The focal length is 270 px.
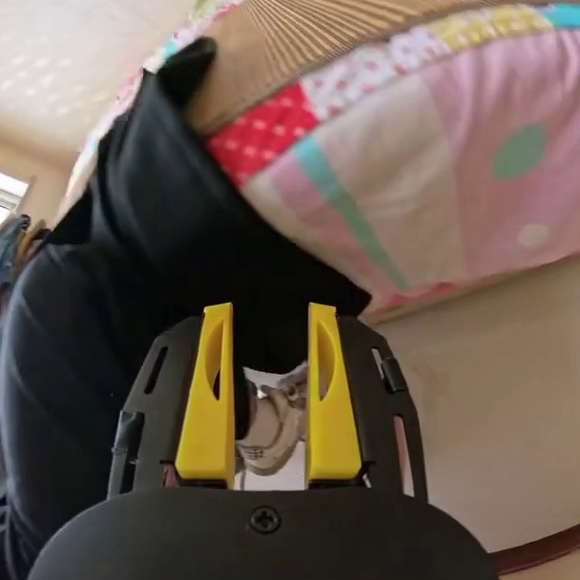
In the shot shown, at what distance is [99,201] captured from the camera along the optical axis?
0.793ft

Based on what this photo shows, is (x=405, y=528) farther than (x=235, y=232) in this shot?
No

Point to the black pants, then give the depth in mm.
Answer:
(123, 228), 238 mm

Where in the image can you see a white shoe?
(275, 419)

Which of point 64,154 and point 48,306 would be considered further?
point 64,154

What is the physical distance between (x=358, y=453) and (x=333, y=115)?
0.187m

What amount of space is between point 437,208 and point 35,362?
0.387 m

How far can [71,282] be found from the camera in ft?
0.754

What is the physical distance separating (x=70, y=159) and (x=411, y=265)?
2.409 meters

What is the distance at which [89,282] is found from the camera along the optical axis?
0.240m

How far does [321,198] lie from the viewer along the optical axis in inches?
7.50

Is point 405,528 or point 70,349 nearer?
point 405,528

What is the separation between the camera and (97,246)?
0.257m

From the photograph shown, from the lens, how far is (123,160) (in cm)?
21.8

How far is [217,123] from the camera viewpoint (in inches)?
7.66

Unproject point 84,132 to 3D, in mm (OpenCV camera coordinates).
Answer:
(-1421, -1172, 1366)

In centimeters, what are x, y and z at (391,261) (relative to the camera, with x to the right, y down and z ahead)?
(9.7, -2.8, 24.6)

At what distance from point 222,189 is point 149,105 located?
11.9 cm

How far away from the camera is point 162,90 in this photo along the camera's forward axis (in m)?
0.182
